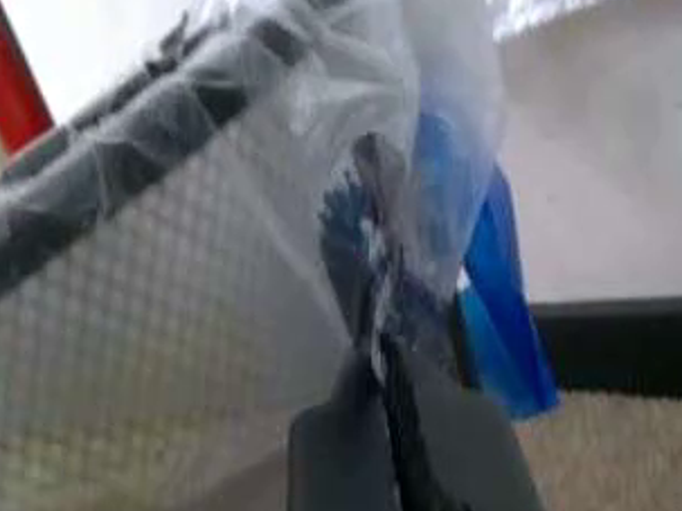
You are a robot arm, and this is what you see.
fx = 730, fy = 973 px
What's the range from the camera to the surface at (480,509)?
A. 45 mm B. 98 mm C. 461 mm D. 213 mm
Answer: B
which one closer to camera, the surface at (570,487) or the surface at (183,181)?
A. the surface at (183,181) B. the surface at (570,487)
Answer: A
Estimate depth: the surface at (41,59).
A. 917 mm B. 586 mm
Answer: A
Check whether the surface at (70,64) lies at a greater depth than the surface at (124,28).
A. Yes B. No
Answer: A
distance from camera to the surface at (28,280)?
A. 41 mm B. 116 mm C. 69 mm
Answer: B
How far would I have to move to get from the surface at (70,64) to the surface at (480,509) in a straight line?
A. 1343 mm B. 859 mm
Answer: B
